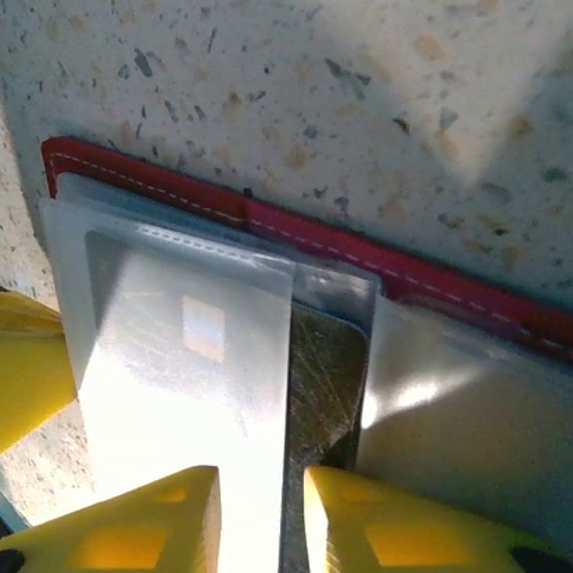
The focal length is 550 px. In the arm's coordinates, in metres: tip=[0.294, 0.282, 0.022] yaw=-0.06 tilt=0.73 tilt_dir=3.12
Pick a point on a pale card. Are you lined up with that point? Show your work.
Pale card: pixel (178, 371)
Spot straight below the gripper: (281, 477)
Offset right in the image ≈ -0.023 m
Offset up in the image ≈ 0.014 m
Image right, in the arm's axes = (cos(yaw), sin(yaw)) = (cos(-0.06), sin(-0.06)) = (0.998, -0.060)
Image up, in the arm's axes = (-sin(yaw), cos(yaw)) = (0.060, 0.998)
Move = offset right × image right + offset up × image up = -0.023 × (0.998, -0.060) + 0.014 × (0.060, 0.998) = (-0.022, 0.015) m
New position = tip + move = (0.294, 0.282) + (-0.022, 0.015) = (0.272, 0.297) m
Distance to move = √((-0.022)² + 0.015²) = 0.027 m
Lined up (within 0.02 m)? 0.027 ≥ 0.02, so no
